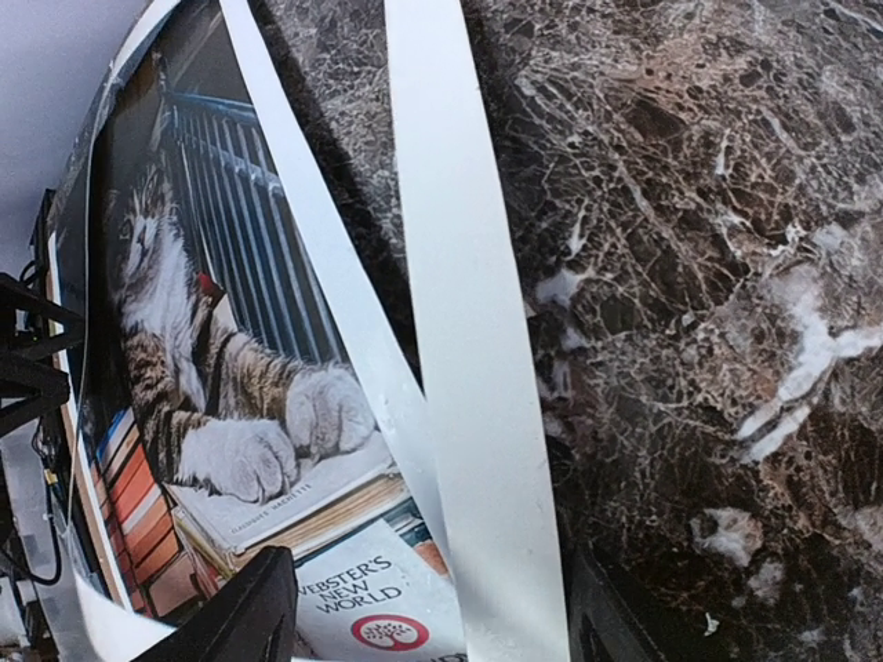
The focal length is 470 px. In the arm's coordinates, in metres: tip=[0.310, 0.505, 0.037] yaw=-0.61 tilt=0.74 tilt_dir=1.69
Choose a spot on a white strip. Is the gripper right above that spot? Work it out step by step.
White strip: at (476, 364)
Where the gripper would land: (453, 556)
Offset right in the image ~ 0.007 m
Offset up in the image ~ 0.045 m
Image right, in the arm's axes = (cos(yaw), sin(yaw)) = (cos(-0.61), sin(-0.61)) = (0.820, -0.573)
Image up, in the arm's axes = (-sin(yaw), cos(yaw)) = (0.573, 0.820)
Move = offset right * image right + offset up * image up = 0.007 * (0.820, -0.573) + 0.045 * (0.573, 0.820) = (0.032, 0.033) m
Target = tip + move = (0.310, 0.505) + (0.032, 0.033) = (0.342, 0.538) m
Length of the move = sqrt(0.032**2 + 0.033**2) = 0.046 m
Lined up (within 0.02 m)? 0.046 >= 0.02, so no
